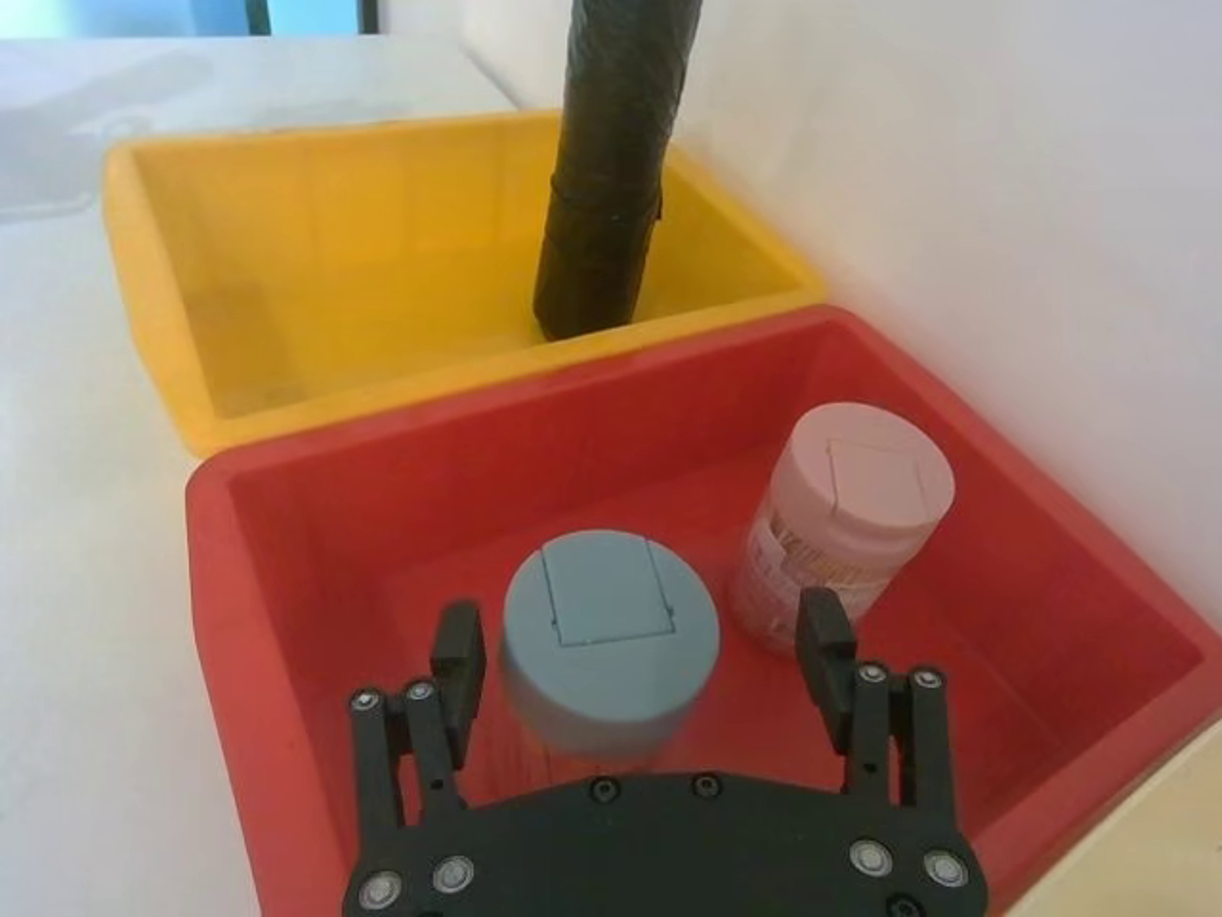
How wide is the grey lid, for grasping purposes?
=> 0.048 metres
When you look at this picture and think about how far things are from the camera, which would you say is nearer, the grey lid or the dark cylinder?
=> the grey lid
